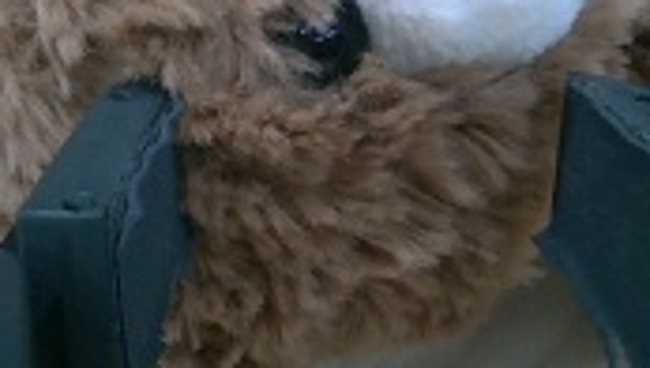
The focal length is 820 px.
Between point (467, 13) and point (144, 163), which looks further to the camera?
point (467, 13)

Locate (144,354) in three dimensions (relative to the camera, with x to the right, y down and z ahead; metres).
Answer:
(-0.017, 0.016, 0.080)

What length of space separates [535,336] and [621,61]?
0.235ft

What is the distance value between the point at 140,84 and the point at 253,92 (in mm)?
13

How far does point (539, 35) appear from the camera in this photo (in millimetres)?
100

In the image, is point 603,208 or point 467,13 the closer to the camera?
point 603,208

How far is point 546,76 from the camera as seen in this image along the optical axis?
10.2 centimetres

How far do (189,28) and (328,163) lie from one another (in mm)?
22

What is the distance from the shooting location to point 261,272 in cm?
10.0

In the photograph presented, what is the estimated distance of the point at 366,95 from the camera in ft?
0.339

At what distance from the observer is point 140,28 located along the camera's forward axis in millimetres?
91

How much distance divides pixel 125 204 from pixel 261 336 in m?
0.035

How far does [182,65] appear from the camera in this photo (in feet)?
0.303

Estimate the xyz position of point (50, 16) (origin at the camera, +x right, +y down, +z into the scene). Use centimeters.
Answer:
(-3.1, -1.9, 9.0)

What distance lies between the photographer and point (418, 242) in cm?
10.0

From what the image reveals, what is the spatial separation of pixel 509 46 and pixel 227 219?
0.042 metres

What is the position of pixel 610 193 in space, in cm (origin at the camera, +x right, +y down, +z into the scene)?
(3.0, 0.1, 8.8)

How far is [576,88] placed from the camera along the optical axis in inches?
3.73

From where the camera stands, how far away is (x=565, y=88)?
0.103 m

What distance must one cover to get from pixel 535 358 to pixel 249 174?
0.095m

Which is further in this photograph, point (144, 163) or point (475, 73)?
point (475, 73)
